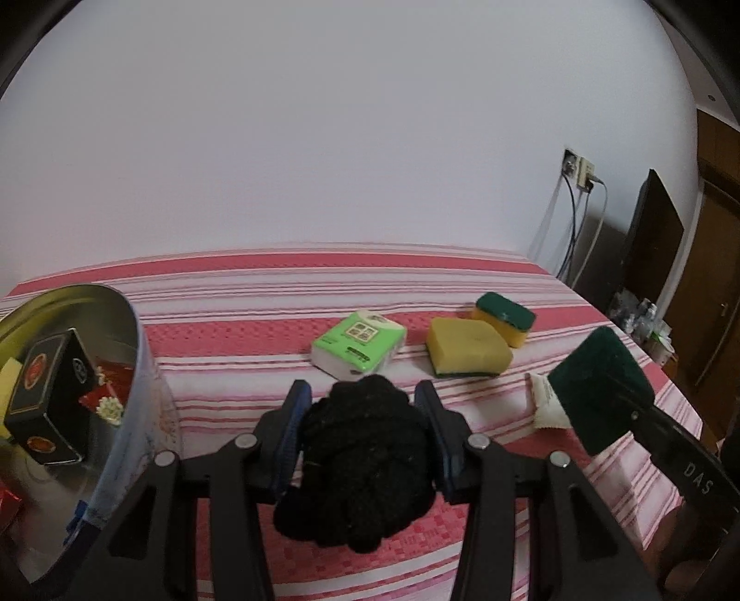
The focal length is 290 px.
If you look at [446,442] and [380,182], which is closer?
[446,442]

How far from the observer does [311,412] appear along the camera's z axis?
0.335 ft

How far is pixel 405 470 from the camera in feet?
0.259

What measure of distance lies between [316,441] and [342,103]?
46.7 cm

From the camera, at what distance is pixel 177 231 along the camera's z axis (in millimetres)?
396

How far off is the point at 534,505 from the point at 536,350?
0.283m

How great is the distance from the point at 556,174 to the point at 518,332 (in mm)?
583

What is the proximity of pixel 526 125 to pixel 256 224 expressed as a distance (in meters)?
0.613

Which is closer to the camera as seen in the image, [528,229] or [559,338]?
[559,338]

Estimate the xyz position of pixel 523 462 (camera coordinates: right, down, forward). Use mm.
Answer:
(50, 46, 70)

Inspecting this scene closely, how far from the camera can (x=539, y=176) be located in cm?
54.3

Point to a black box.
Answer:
[51, 397]

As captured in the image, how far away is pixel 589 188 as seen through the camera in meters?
0.602

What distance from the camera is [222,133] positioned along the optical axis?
0.331m

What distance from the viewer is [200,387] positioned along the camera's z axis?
188mm

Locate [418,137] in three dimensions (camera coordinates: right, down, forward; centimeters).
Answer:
(9.8, -31.7, 42.8)

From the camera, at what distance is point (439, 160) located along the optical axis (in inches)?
18.27

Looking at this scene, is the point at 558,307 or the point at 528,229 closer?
the point at 558,307
